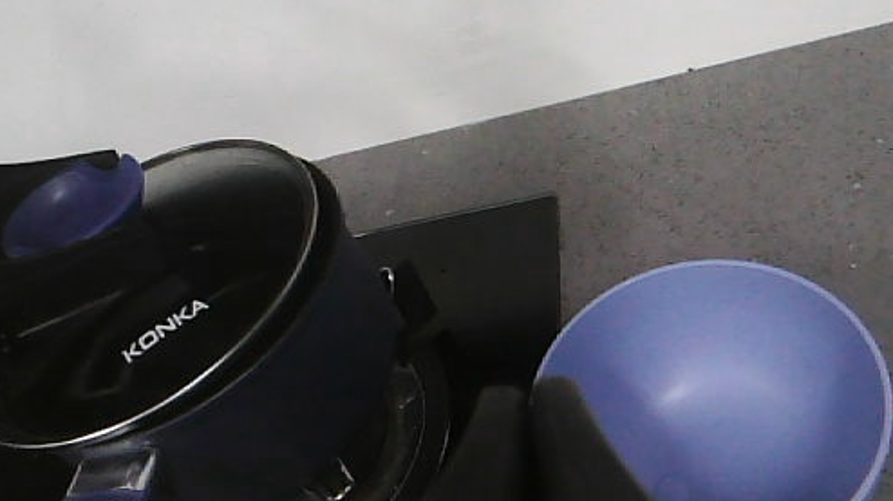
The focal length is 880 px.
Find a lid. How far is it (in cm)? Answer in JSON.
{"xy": [228, 208], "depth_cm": 41.8}
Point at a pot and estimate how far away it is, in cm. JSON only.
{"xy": [176, 324], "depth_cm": 36.3}
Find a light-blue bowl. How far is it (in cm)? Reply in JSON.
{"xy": [738, 389], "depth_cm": 42.9}
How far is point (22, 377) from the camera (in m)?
0.361
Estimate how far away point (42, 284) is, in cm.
35.4
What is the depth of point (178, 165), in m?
0.457
